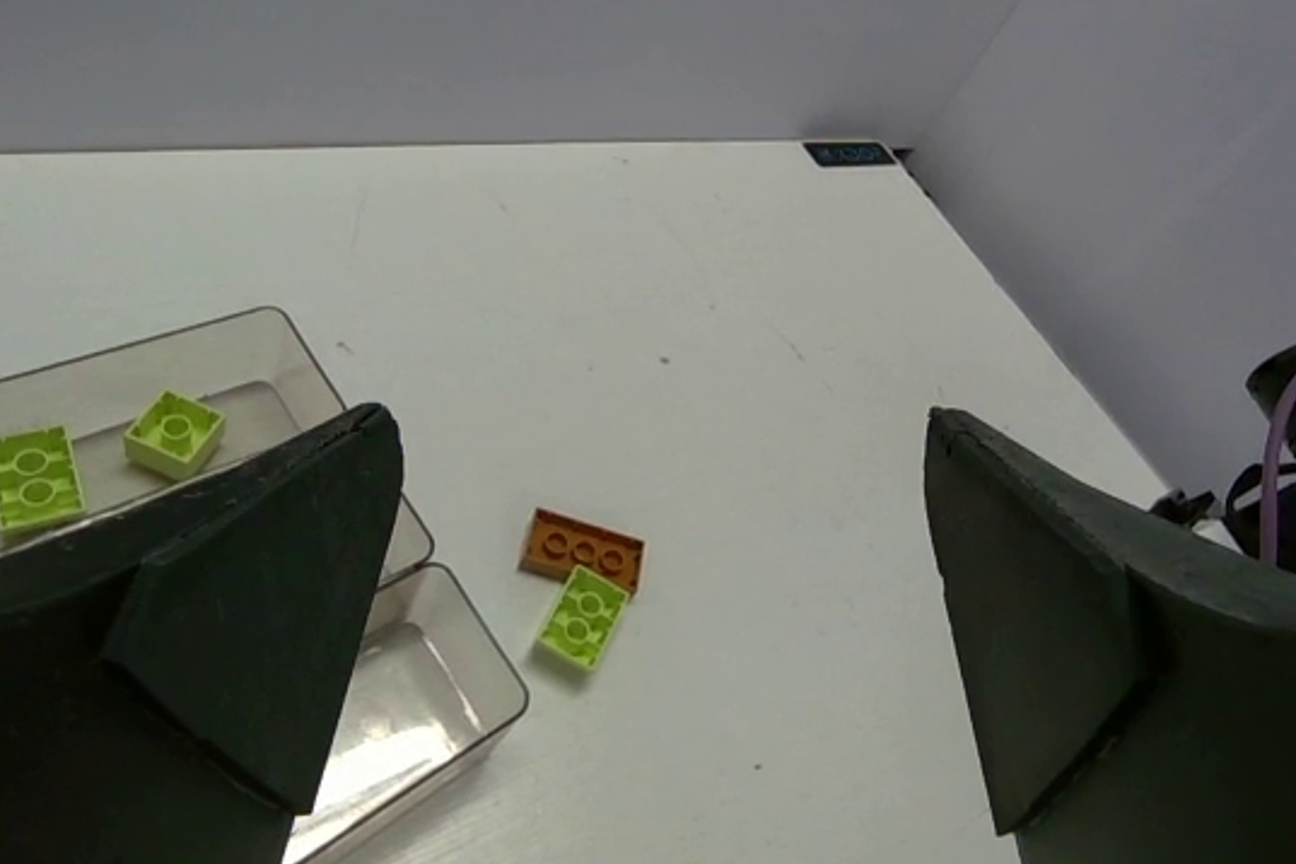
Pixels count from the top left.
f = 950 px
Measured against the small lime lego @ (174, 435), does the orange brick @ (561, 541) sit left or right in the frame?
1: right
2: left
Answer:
1
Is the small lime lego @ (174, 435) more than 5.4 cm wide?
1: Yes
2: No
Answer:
2
